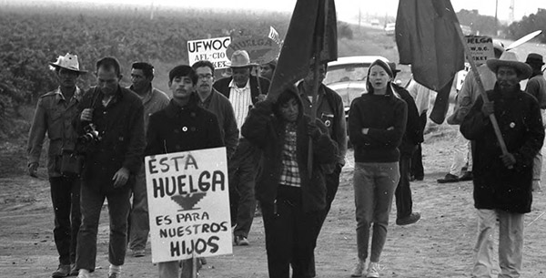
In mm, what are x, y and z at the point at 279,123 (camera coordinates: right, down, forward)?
(51, -117, 8719)

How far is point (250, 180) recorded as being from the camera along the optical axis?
40.3ft

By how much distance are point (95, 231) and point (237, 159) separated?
2.77 meters

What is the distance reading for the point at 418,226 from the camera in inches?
539

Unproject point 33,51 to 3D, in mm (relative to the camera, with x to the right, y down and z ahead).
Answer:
(-7191, -2620, 34688)

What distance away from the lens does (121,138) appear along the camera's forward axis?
31.2 feet

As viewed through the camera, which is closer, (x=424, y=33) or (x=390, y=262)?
(x=424, y=33)

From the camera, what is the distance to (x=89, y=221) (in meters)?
9.52

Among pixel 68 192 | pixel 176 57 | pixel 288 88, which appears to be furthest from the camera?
pixel 176 57

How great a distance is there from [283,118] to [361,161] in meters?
1.68

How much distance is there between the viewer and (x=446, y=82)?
30.2 ft

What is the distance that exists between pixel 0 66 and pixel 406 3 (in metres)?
23.5

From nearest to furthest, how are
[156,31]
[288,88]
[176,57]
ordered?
[288,88] < [176,57] < [156,31]

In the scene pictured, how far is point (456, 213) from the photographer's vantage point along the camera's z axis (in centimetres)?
1425

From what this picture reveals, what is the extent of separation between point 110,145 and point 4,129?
695 inches

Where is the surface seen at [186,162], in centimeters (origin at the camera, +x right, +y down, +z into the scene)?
(-64, 17, 850)

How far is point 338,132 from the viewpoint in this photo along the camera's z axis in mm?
9906

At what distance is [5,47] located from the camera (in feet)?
119

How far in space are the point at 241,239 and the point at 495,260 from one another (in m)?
2.77

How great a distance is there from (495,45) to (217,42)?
6.17 m

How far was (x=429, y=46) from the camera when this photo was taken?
923cm

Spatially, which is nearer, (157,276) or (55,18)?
(157,276)
